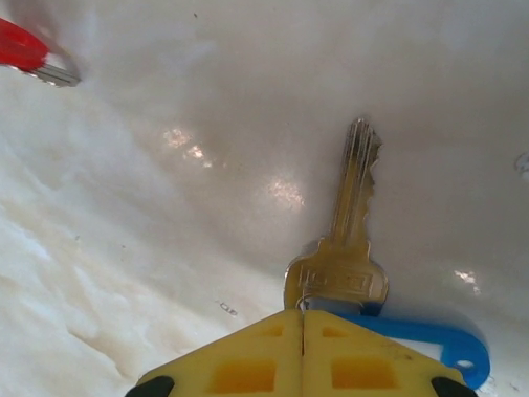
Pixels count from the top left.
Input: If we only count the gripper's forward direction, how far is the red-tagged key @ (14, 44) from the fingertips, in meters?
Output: 0.032
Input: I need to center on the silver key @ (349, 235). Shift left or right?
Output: right
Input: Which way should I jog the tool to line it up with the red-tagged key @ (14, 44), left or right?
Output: left
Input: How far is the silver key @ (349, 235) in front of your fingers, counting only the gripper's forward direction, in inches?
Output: 0.5
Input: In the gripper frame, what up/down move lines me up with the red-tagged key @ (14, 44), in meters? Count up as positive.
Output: 0.059
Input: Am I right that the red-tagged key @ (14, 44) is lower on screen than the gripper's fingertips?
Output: no
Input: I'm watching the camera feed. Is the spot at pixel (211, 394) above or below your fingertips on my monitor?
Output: below
